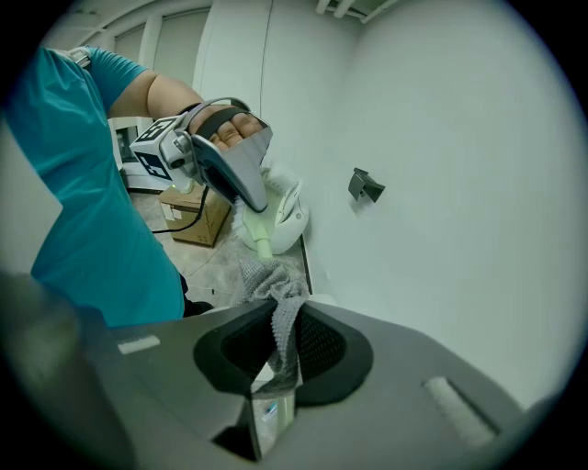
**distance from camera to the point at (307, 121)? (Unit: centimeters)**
It's roughly 128.0 cm from the lens.

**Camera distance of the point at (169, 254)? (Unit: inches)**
The camera is 45.7 in from the point at (169, 254).

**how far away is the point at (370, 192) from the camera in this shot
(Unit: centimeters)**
It's roughly 67.8 cm from the lens.

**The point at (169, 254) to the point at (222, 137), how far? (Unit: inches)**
It comes to 63.4 in.

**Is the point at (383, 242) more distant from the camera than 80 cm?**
No

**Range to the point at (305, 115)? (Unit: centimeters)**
The point at (305, 115) sits about 123.3 cm away.

